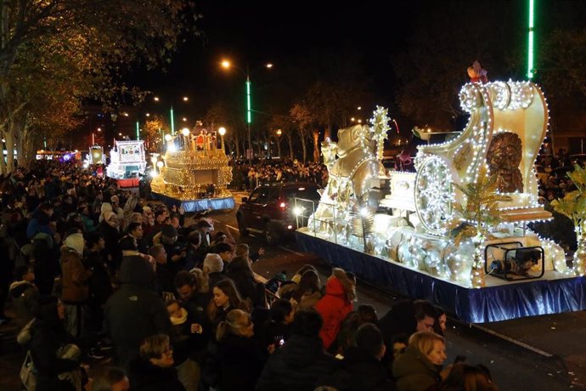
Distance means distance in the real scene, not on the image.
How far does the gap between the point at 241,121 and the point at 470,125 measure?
51147 mm

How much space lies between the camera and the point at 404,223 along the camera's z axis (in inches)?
452

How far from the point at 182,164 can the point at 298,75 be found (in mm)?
28371

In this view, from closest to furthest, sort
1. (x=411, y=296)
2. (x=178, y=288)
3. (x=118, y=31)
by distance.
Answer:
(x=178, y=288) < (x=411, y=296) < (x=118, y=31)

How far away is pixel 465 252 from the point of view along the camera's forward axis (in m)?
9.03

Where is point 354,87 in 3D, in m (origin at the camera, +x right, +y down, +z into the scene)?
(4.91, -8.63, 46.06)

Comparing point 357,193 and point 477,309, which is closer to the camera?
point 477,309

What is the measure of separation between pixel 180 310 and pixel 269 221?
11.0 meters

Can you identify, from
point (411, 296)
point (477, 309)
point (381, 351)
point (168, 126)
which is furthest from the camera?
point (168, 126)

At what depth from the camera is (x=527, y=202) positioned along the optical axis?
32.0 feet

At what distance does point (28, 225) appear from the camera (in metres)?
10.4

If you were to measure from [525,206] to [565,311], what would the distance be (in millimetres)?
1795

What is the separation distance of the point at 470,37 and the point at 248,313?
1188 inches

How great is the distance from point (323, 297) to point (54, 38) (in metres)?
11.7

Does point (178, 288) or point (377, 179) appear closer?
point (178, 288)

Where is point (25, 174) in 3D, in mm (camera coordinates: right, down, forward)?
(-14761, -1150, 31938)

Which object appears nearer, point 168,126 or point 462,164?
point 462,164

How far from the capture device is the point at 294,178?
29641 millimetres

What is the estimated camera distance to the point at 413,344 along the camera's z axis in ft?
13.3

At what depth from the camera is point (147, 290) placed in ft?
16.9

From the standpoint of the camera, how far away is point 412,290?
9984 mm

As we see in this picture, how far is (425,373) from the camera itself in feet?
12.7

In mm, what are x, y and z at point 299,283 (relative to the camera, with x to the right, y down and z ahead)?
(68, 944, 6203)
